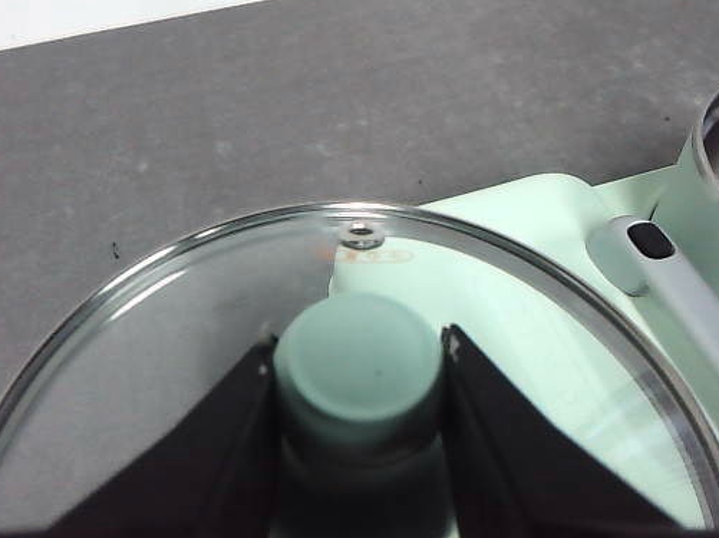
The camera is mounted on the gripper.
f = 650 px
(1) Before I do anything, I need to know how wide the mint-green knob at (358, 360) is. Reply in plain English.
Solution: The mint-green knob at (358, 360) is approximately 25 millimetres in width.
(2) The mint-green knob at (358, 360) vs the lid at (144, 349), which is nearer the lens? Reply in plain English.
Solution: Between the mint-green knob at (358, 360) and the lid at (144, 349), the one more in the foreground is the mint-green knob.
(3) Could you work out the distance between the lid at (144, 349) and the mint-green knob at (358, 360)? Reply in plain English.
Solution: The segment joining the lid at (144, 349) and the mint-green knob at (358, 360) has a length of 78 millimetres.
